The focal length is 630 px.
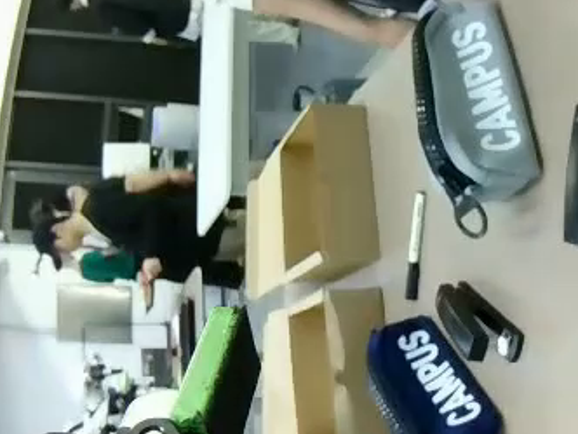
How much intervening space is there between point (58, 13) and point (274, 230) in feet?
17.405

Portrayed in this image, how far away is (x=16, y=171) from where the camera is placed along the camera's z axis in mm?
5627

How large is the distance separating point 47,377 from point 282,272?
18.576 feet

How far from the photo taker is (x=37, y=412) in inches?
225.51

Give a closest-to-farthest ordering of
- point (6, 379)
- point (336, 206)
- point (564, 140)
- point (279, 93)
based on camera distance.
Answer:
point (564, 140)
point (336, 206)
point (279, 93)
point (6, 379)

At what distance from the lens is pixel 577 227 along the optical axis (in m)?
0.453

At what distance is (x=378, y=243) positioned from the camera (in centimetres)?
89.1

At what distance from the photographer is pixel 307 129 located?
1016mm

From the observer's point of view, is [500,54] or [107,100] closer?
[500,54]

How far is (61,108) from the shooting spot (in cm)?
568.3

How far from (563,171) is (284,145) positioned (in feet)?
2.053

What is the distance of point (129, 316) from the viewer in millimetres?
6591

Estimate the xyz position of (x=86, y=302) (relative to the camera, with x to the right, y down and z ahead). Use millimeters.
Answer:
(-2142, 913, 6441)

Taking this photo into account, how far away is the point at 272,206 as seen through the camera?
1107mm

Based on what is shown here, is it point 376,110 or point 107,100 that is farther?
point 107,100

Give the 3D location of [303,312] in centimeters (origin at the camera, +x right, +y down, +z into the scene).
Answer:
(2.2, 15.6, 102.9)

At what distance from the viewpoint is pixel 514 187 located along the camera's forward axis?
548 mm

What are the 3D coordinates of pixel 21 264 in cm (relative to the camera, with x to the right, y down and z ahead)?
(-280.3, 53.1, 625.9)

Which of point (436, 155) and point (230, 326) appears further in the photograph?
point (436, 155)

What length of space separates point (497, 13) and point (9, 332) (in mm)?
6297

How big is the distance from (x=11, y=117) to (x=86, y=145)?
777 millimetres

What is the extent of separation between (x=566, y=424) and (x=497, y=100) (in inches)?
12.02

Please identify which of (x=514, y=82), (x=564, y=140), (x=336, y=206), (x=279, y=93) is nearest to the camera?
(x=564, y=140)
